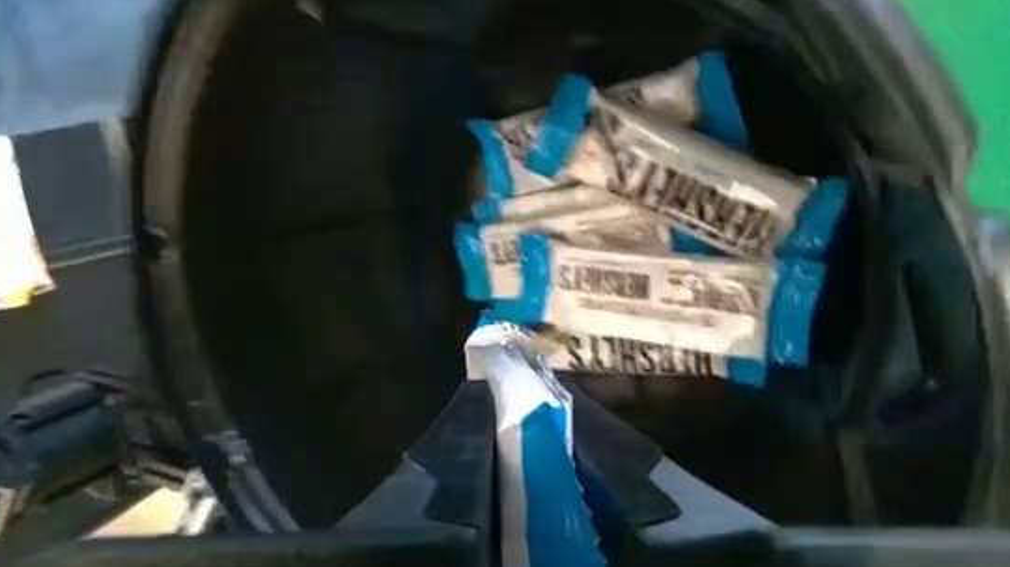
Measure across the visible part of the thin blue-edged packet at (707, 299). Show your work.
Real size: about 9.6 cm
Edges: (521, 271), (813, 315)
Size in pixels = sqrt((813 - 521)^2 + (315 - 271)^2) = 295 px
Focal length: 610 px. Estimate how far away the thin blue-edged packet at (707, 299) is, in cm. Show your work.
Depth = focal length * real size / size in pixels = 610 * 9.6 / 295 = 19.9 cm
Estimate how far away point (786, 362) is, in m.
0.191
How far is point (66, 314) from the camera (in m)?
1.612
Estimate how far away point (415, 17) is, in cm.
16.4
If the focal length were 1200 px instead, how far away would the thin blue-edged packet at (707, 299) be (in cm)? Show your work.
Depth = focal length * real size / size in pixels = 1200 * 9.6 / 295 = 39.1 cm
